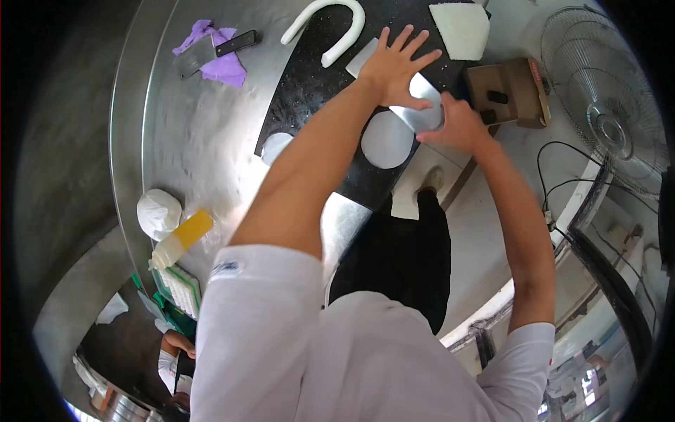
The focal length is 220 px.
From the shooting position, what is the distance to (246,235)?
162 millimetres

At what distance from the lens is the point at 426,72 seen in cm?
30.9

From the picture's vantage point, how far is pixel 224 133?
449mm

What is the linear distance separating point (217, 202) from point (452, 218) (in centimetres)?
100.5

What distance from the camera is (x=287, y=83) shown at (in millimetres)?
358

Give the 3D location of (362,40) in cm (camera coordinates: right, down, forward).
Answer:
(3.0, -33.3, 29.5)

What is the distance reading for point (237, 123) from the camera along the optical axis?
0.43 metres

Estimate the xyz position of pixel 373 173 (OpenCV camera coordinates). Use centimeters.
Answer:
(5.7, -9.7, 43.6)

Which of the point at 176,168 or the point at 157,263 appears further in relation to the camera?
the point at 176,168

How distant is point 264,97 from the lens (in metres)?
0.39

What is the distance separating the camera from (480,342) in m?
0.62

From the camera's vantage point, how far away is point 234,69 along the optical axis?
0.36m

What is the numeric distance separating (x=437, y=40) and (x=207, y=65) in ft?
1.71

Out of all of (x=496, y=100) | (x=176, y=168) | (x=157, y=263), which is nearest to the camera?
(x=157, y=263)

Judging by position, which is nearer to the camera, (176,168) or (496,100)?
(176,168)

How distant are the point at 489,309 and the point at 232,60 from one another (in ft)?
3.57

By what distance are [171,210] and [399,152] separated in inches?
26.38

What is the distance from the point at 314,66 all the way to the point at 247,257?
376mm

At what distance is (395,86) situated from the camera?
307mm

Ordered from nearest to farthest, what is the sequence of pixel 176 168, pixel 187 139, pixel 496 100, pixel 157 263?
1. pixel 157 263
2. pixel 187 139
3. pixel 176 168
4. pixel 496 100

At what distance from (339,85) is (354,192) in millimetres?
225

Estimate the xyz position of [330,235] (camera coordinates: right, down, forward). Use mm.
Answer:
(-40, 37, 550)
